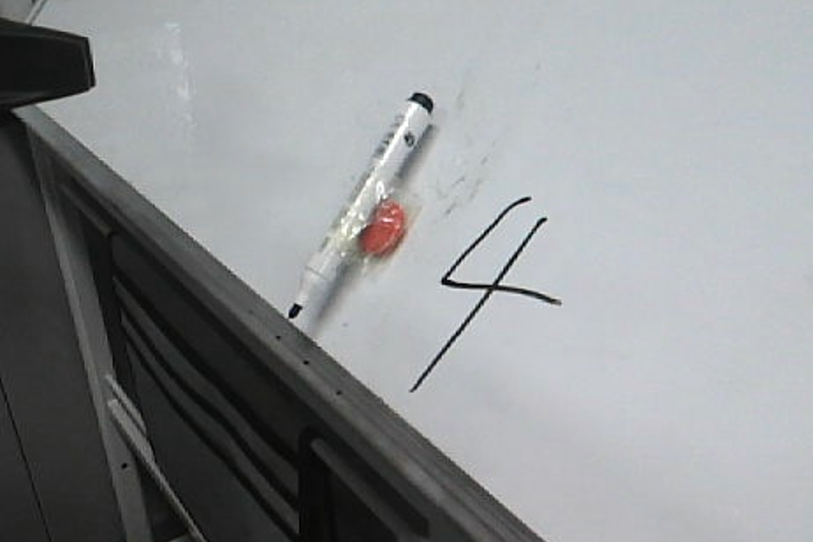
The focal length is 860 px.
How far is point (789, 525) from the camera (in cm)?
26.6
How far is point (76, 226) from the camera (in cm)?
103.8
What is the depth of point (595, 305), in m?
0.339
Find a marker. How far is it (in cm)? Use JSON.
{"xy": [398, 146], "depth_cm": 42.3}
